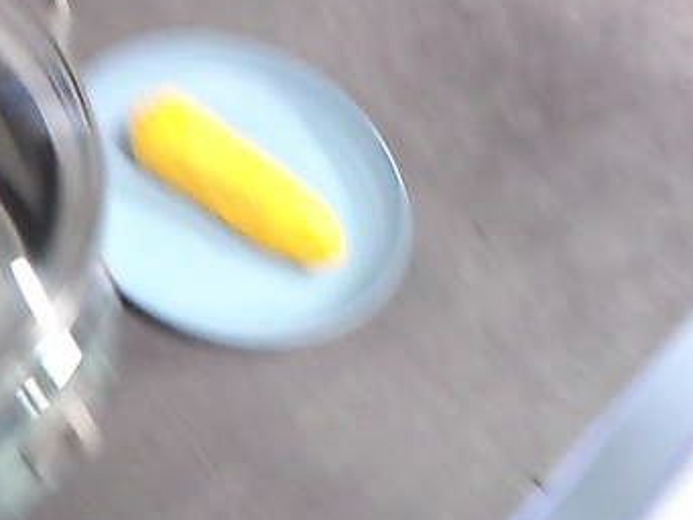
the corn breadth = 44 millimeters
physical length of the corn = 138 millimeters
the corn range from camera = 499 millimeters
